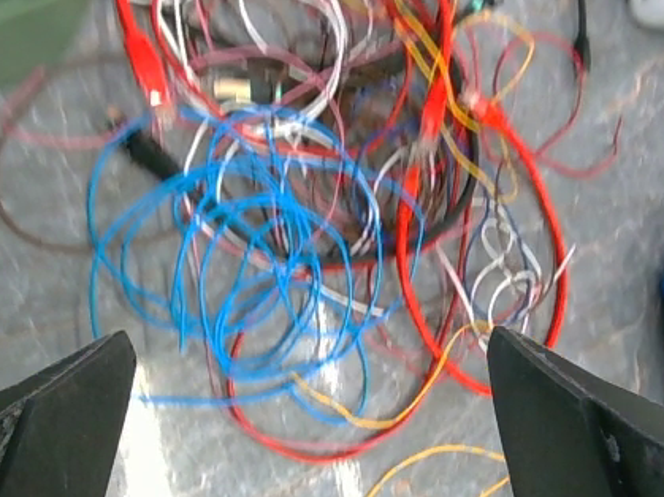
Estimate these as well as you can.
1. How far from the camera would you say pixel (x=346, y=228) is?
Roughly 0.350 metres from the viewpoint.
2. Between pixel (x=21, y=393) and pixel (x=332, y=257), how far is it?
About 0.243 metres.
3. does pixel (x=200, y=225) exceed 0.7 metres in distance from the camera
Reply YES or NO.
NO
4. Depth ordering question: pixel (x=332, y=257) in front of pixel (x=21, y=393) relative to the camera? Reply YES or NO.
NO
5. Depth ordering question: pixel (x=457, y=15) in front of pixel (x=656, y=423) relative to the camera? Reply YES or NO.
NO
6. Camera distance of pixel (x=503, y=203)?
I'd estimate 0.440 metres.
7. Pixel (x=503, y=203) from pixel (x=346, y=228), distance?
roughly 0.145 metres
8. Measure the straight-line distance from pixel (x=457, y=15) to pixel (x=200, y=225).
About 0.230 metres, straight-line.
